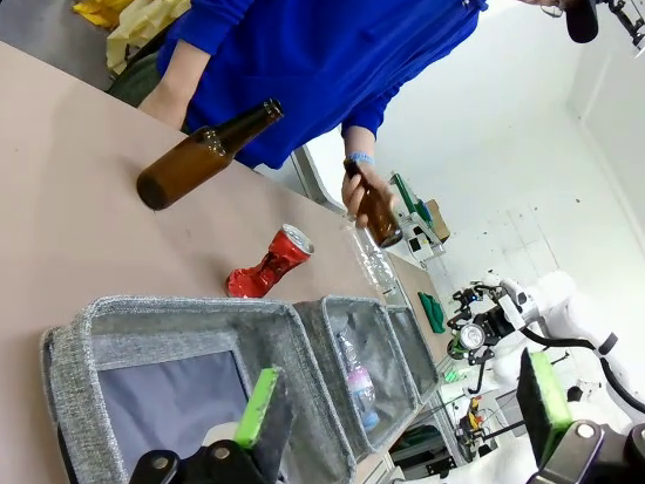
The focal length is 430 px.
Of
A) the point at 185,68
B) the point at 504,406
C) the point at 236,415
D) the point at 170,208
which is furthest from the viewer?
the point at 504,406

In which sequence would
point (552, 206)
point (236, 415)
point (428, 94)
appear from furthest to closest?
point (552, 206) > point (428, 94) > point (236, 415)

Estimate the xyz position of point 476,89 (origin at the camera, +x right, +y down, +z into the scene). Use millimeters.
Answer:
(1121, -1123, 2840)

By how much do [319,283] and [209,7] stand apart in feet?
1.807

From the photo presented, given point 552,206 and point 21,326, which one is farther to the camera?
point 552,206

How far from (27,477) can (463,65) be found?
9.798 feet

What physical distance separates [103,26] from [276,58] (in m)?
1.818

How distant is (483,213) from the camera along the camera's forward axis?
11.149 ft

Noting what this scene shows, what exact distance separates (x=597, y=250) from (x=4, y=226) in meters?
3.639

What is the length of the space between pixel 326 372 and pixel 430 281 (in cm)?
281.6

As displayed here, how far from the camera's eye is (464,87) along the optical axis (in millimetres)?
2792

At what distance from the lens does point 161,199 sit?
473mm

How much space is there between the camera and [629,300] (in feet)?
9.009

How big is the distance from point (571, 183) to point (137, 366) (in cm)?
362.8

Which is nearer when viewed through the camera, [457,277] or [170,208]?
[170,208]

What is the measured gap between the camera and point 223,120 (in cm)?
74.7

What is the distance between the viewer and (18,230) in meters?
0.292

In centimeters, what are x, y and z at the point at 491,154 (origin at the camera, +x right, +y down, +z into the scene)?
(146.6, -77.2, 344.4)

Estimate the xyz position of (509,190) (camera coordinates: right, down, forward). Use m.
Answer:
(1.573, -0.444, 3.335)

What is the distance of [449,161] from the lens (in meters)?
3.573

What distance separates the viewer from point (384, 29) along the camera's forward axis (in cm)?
65.2

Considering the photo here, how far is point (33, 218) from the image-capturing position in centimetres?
31.3

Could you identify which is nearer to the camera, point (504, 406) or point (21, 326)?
point (21, 326)
